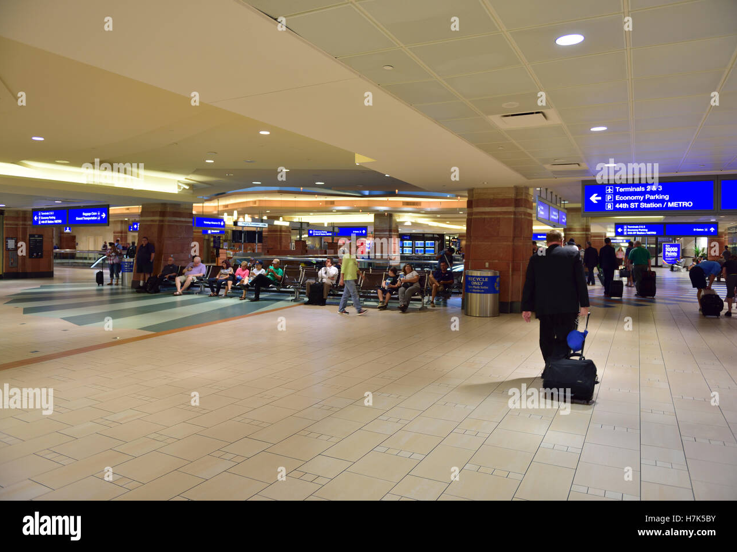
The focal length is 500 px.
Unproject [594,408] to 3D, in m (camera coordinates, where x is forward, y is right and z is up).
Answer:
(4.94, 2.21, -1.29)

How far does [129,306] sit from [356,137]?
26.8 ft

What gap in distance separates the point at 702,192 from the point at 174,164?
460 inches

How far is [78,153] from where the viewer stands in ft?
36.5

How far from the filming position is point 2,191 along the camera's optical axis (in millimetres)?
13879

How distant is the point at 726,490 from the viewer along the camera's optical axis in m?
3.21

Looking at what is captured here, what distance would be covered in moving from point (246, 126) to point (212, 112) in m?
0.95

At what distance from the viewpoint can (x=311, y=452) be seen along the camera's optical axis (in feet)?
12.4

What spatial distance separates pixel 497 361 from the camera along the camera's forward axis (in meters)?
6.93

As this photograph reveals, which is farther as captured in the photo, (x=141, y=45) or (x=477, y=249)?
(x=477, y=249)

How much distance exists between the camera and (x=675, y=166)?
30.0 ft

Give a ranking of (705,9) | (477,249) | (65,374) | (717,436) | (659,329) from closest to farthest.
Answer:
(705,9) < (717,436) < (65,374) < (659,329) < (477,249)

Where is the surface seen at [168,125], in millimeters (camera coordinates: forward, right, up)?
(8621, -3417, 2573)

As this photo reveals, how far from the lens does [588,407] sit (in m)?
4.96

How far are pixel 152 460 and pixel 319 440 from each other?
1221 millimetres

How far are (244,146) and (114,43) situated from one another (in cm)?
651

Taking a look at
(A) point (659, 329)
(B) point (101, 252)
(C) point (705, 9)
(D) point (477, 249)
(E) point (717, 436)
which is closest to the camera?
(C) point (705, 9)

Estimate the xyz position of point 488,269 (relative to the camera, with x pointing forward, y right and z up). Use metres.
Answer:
(12.65, 3.02, 0.16)

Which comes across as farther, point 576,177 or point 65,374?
point 576,177

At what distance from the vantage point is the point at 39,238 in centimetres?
2230

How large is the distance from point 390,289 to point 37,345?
741cm

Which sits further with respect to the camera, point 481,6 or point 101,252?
point 101,252

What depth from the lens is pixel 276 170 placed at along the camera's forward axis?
47.0ft
